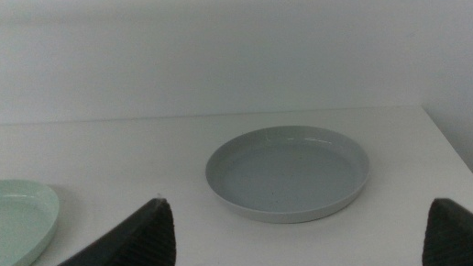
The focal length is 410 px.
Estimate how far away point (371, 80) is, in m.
0.638
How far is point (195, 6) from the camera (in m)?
0.590
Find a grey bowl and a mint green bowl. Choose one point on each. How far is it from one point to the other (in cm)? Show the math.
Grey bowl: pixel (289, 171), depth ~ 49.5 cm
Mint green bowl: pixel (22, 203), depth ~ 46.0 cm
Difference across the image ~ 29.7 cm
Depth difference = 49.5 - 46.0 = 3.5 cm
Straight-line distance = sqrt(difference across the image**2 + depth difference**2) = sqrt(29.7**2 + 3.5**2) = 29.9 cm
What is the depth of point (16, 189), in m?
0.469
